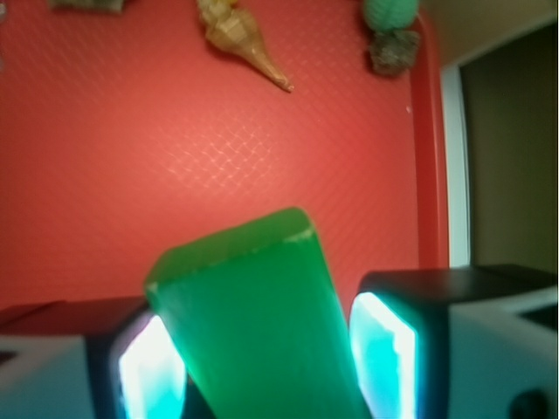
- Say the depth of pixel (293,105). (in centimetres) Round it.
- Maybe 22 centimetres.
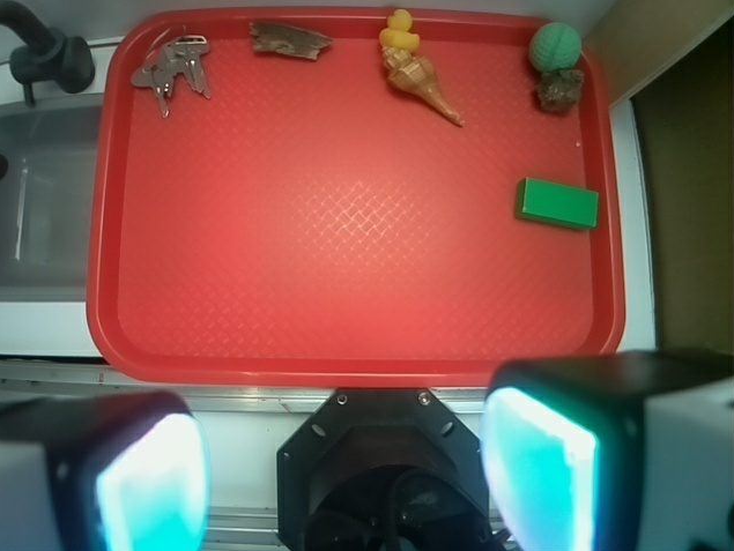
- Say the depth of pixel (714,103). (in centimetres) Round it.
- Maybe 26 centimetres.
